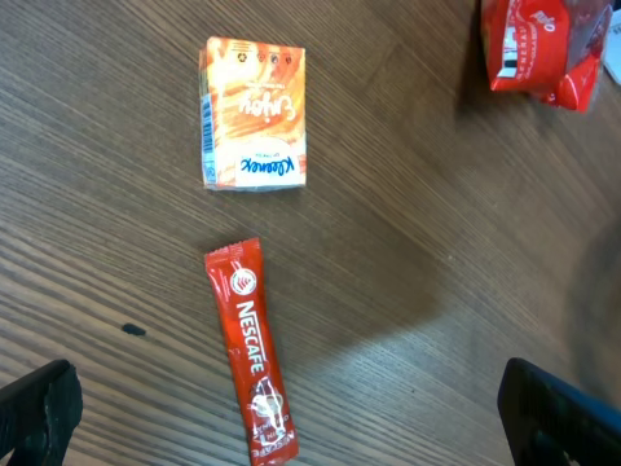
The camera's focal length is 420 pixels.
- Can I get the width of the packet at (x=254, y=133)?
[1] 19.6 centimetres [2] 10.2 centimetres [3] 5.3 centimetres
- [3]
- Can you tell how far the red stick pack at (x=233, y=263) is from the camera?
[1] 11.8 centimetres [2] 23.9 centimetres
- [2]
